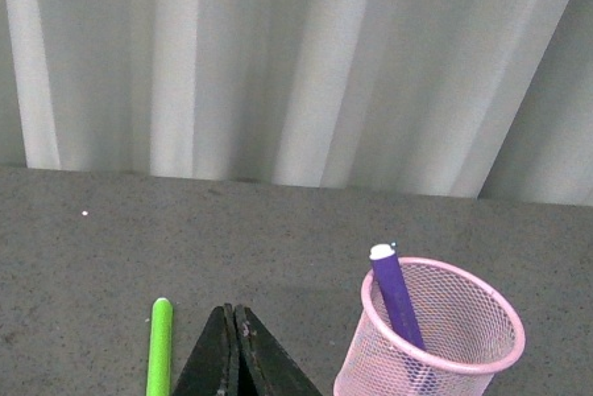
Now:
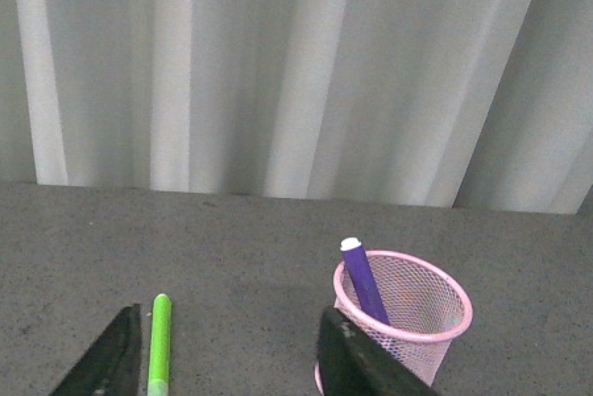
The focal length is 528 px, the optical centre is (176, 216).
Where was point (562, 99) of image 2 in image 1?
out of view
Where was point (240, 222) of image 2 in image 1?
[248, 213]
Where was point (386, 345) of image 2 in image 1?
[423, 374]
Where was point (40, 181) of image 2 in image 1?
[30, 164]
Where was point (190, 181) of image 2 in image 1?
[194, 166]
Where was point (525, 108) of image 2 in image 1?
[565, 91]
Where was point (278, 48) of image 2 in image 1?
[294, 20]
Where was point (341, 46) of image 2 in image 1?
[366, 19]
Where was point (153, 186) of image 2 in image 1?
[153, 171]
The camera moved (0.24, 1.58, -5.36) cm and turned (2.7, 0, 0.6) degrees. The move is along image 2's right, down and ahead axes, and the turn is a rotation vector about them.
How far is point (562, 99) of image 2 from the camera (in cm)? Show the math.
Match in image 1: out of view, so can't triangulate
Depth by eye ≈ 58.3 cm
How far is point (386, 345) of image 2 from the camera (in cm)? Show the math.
Match in image 1: (423, 374)
Lens distortion: small
Corrected for the turn = (423, 374) rotated by (-2.7, 0, -0.6) degrees = (429, 399)
Disparity in y = 399 − 345 = 54 px
Pixels from centre = 399 − 216 = 183 px
Depth = (focal length × move down − pixels from centre × move ahead) / disparity = (528 × 1.58 − 183 × (-5.36)) / 54 = (834.24 − (-980.88)) / 54 = 1815.12 / 54 = 33.6 cm
